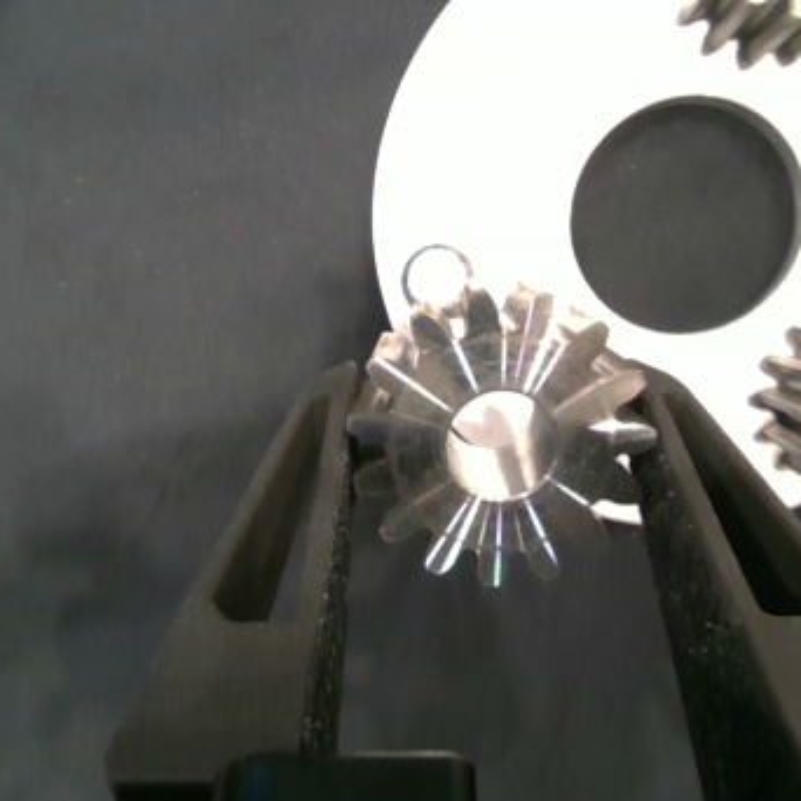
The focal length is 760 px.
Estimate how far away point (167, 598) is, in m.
0.20
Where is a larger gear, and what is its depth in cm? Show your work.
Position in the image: (504, 425)
Endpoints: (460, 559), (547, 296)
Span in pixels = sqrt((547 - 460)**2 + (559 - 296)**2) = 277 px
Physical span ~ 3.7 cm
Depth = focal length * physical span / span in pixels = 760 * 3.7 / 277 = 10.2 cm
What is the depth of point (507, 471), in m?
0.10
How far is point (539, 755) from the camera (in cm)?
19.7
